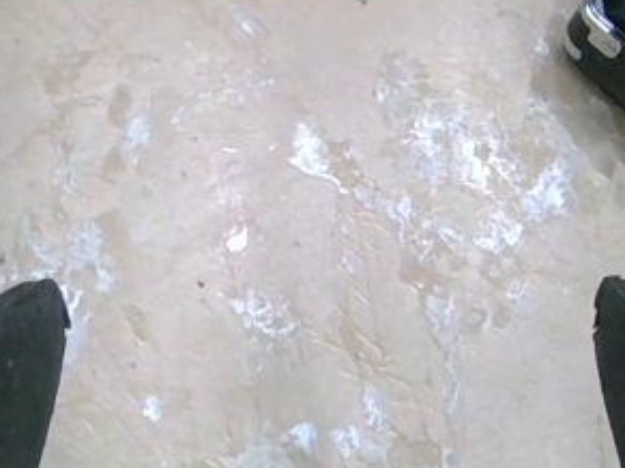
If I'm looking through this camera, how far away is pixel (x=110, y=140)? -> roughly 366 mm
What's the distance to pixel (x=396, y=361) from the camera position? -> roughly 350 mm
Quick sanity check: pixel (x=527, y=357) more than 180 mm out from the camera? Yes or no? -> yes
Estimate the true distance between pixel (x=110, y=140) and pixel (x=233, y=179). -> roughly 50 mm
